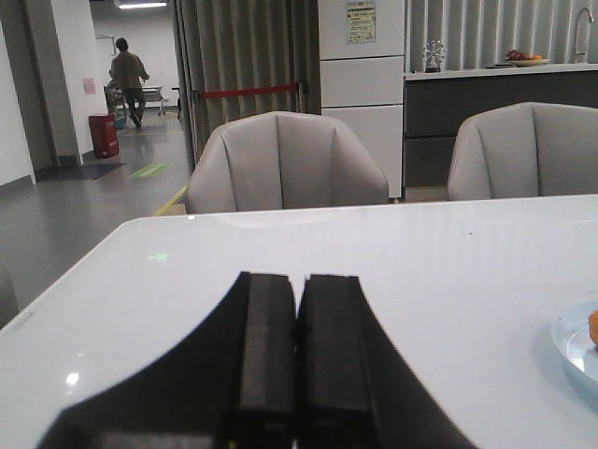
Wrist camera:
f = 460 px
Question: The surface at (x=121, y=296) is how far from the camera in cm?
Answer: 59.3 centimeters

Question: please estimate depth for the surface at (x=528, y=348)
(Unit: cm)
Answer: 44.5 centimeters

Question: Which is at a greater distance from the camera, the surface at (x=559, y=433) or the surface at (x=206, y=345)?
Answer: the surface at (x=559, y=433)

